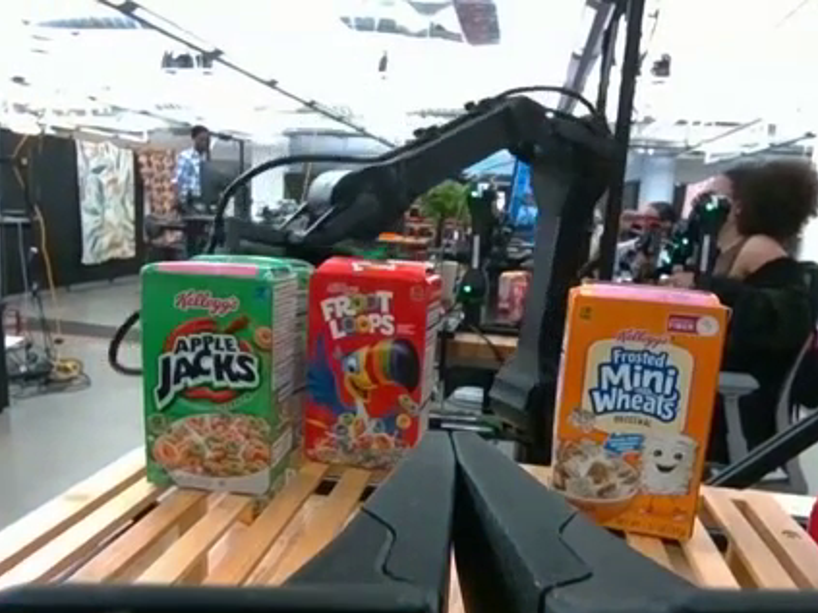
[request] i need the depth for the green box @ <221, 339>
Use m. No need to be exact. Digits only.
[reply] 0.33
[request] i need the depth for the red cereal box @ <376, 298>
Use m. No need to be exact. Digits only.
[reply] 0.37
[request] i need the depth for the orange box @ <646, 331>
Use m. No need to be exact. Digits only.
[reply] 0.30
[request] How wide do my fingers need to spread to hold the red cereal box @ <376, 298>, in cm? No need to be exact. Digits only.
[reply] 8
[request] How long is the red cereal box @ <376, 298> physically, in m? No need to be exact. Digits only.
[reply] 0.13
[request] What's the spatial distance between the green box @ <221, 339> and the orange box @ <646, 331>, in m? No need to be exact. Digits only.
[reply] 0.22
